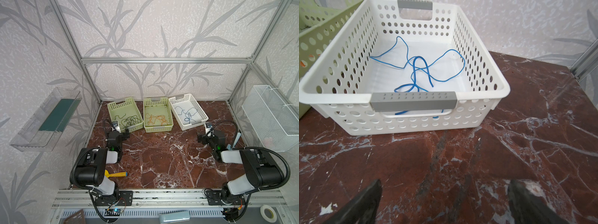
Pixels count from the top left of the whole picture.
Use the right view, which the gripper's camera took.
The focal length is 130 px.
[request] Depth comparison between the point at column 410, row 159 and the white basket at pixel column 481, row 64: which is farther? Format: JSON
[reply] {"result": "white basket at pixel column 481, row 64"}
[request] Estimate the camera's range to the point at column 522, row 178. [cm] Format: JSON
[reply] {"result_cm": 17.2}
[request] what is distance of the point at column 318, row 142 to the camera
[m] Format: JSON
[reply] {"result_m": 0.162}
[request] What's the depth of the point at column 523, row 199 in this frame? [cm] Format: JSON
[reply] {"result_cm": 7.6}
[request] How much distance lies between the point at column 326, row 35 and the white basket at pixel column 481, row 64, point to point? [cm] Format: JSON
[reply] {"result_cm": 24.7}
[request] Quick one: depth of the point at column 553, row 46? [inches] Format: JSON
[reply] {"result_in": 15.0}
